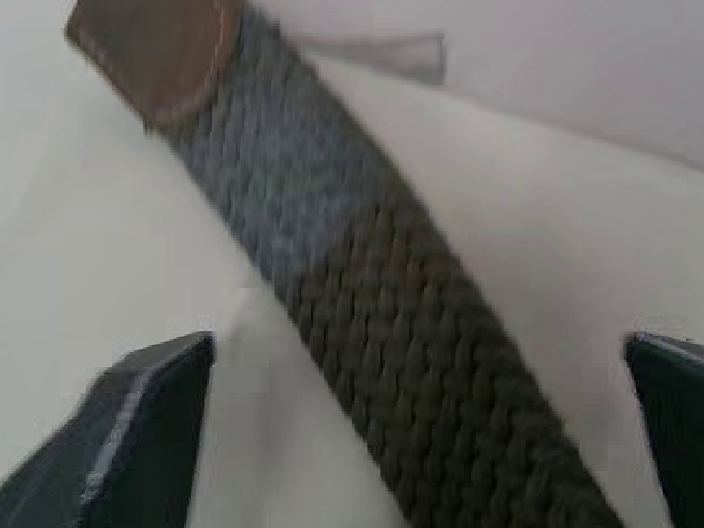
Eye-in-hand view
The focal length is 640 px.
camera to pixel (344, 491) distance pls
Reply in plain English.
It's roughly 0.105 m from the lens.

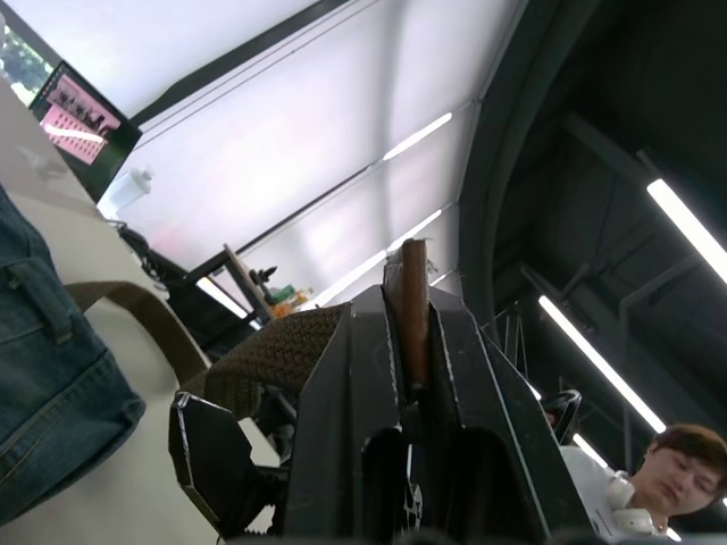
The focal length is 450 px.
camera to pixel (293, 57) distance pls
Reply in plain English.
It's roughly 1.651 m from the lens.

